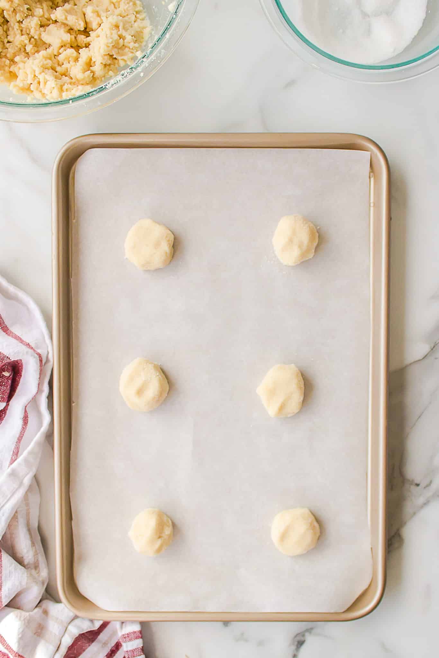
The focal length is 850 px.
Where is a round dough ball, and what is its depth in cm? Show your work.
Location: (149, 244)
Edges: (135, 224), (164, 266)
Size in the image = √((164 − 135)² + (266 − 224)²) = 51 px
Actual size ≈ 4.6 cm
Distance = focal length × actual size / size in the image = 850 × 4.6 / 51 = 76.7 cm
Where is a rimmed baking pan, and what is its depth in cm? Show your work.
Location: (375, 357)
Edges: (214, 137), (227, 617)
Size in the image = √((227 − 214)² + (617 − 137)²) = 480 px
Actual size ≈ 43.6 cm
Distance = focal length × actual size / size in the image = 850 × 43.6 / 480 = 77.2 cm
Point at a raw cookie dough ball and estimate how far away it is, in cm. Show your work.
Location: (282, 391)
Edges: (278, 417), (285, 365)
Size in the image = √((285 − 278)² + (417 − 365)²) = 52 px
Actual size ≈ 4.7 cm
Distance = focal length × actual size / size in the image = 850 × 4.7 / 52 = 76.8 cm
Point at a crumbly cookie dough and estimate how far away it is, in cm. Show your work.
Location: (295, 531)
Edges: (276, 546), (313, 515)
Size in the image = √((313 − 276)² + (546 − 515)²) = 48 px
Actual size ≈ 4.4 cm
Distance = focal length × actual size / size in the image = 850 × 4.4 / 48 = 77.9 cm
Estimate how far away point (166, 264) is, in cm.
76.7
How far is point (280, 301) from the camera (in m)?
0.77
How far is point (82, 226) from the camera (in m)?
0.77
